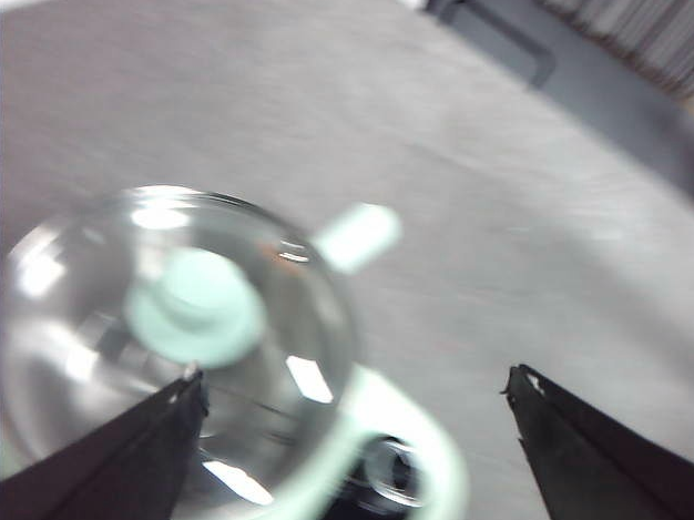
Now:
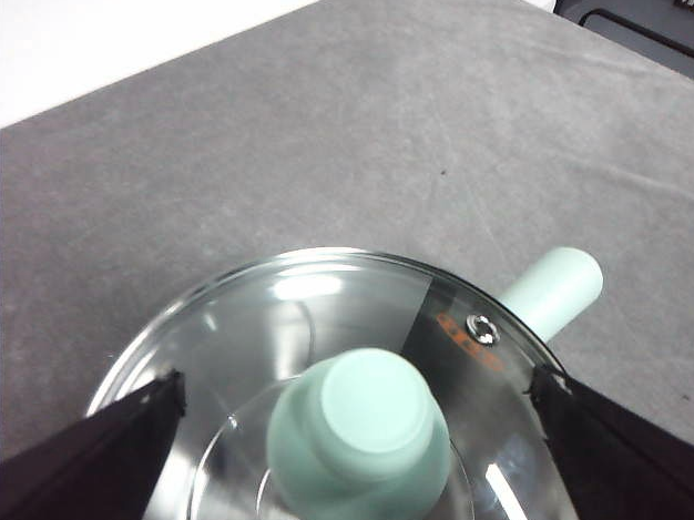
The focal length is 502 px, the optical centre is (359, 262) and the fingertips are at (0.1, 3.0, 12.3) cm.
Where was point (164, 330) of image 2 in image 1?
[51, 240]
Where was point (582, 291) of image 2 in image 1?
[386, 238]
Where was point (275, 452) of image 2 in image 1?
[139, 314]
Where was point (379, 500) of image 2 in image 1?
[206, 338]
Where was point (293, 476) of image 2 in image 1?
[148, 327]
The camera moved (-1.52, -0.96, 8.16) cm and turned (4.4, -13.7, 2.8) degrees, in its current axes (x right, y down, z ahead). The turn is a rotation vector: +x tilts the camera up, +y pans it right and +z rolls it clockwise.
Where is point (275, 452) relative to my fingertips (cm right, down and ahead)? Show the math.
In image 1: (139, 314)
Lens distortion: small
Corrected for the turn = (139, 314) rotated by (-4.4, 13.7, -2.8) degrees = (273, 356)
Parallax in y = 356 - 452 = -96 px
Pixels from centre = 356 - 262 = 94 px
Depth = (focal length * move down - pixels from centre * move ahead) / parallax = (502 * (-0.96) - 94 * 8.16) / (-96) = (-481.92 - 767.04) / (-96) = -1248.96 / (-96) = 13.0 cm
Right of the camera = (x - centre x) * depth / focal length = (275 - 359) * 13.0 / 502 = -2.2 cm
Down from the camera = (y - centre y) * depth / focal length = (452 - 262) * 13.0 / 502 = 4.9 cm
From the fingertips = (right, down, depth) - fingertips = (-2.2, 4.9, 13.0) - (0.1, 3.0, 12.3) = (-2.3, 1.9, 0.7) cm
If I closed now, would that point be between the fingertips? no
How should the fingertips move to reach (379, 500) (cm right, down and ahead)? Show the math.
In image 1: (206, 338)
Lens distortion: small
Corrected for the turn = (206, 338) rotated by (-4.4, 13.7, -2.8) degrees = (334, 378)
Parallax in y = 378 - 500 = -122 px
Pixels from centre = 378 - 262 = 116 px
Depth = (focal length * move down - pixels from centre * move ahead) / parallax = (502 * (-0.96) - 116 * 8.16) / (-122) = (-481.92 - 946.56) / (-122) = -1428.48 / (-122) = 11.7 cm
Right of the camera = (x - centre x) * depth / focal length = (379 - 359) * 11.7 / 502 = 0.5 cm
Down from the camera = (y - centre y) * depth / focal length = (500 - 262) * 11.7 / 502 = 5.5 cm
From the fingertips = (right, down, depth) - fingertips = (0.5, 5.5, 11.7) - (0.1, 3.0, 12.3) = (0.4, 2.5, -0.6) cm
If I closed now, would that point be between the fingertips? no
